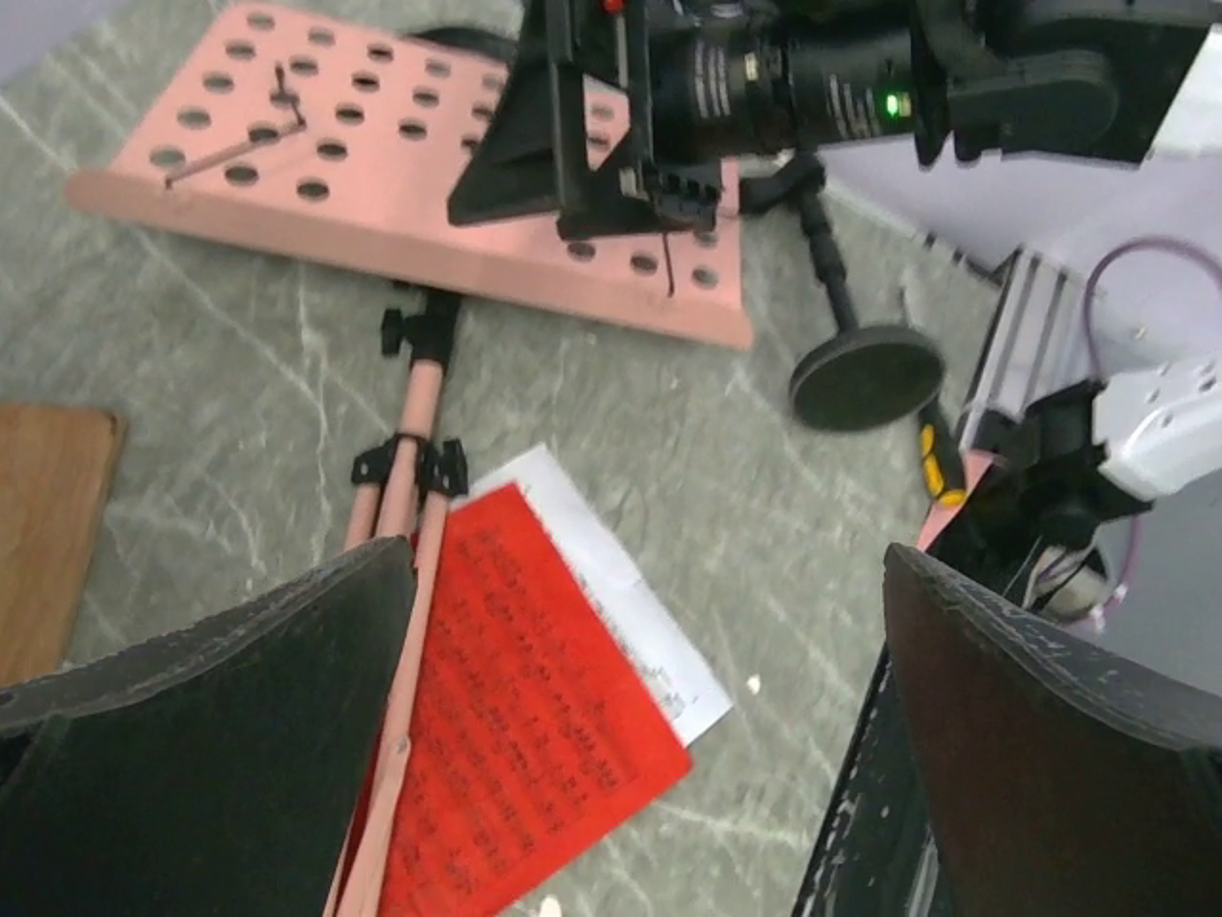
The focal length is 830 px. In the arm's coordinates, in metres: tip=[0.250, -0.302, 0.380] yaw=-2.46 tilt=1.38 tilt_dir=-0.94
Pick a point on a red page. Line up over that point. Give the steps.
Red page: at (547, 753)
Going straight down, the gripper lands at: (496, 786)
Offset right in the image ≈ 0.026 m
Offset up in the image ≈ 0.020 m
Image right, in the arm's axes = (cos(yaw), sin(yaw)) = (cos(-2.46), sin(-2.46)) = (-0.777, -0.630)
Image up, in the arm's axes = (-sin(yaw), cos(yaw)) = (0.630, -0.777)
Move = offset right × image right + offset up × image up = 0.026 × (-0.777, -0.630) + 0.020 × (0.630, -0.777) = (-0.008, -0.032) m
New position = tip + move = (0.250, -0.302) + (-0.008, -0.032) = (0.242, -0.334) m
Distance to move = √((-0.008)² + (-0.032)²) = 0.033 m
Lined up before moving (within 0.02 m)? 0.033 ≥ 0.02, so no
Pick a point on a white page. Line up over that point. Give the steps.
White page: at (688, 692)
Going straight down, the gripper lands at: (496, 786)
Offset right in the image ≈ 0.110 m
Offset up in the image ≈ 0.060 m
Image right, in the arm's axes = (cos(yaw), sin(yaw)) = (cos(-2.46), sin(-2.46)) = (-0.777, -0.630)
Image up, in the arm's axes = (-sin(yaw), cos(yaw)) = (0.630, -0.777)
Move = offset right × image right + offset up × image up = 0.110 × (-0.777, -0.630) + 0.060 × (0.630, -0.777) = (-0.048, -0.116) m
New position = tip + move = (0.250, -0.302) + (-0.048, -0.116) = (0.202, -0.418) m
Distance to move = √((-0.048)² + (-0.116)²) = 0.126 m
Lined up before moving (within 0.02 m)? 0.126 ≥ 0.02, so no
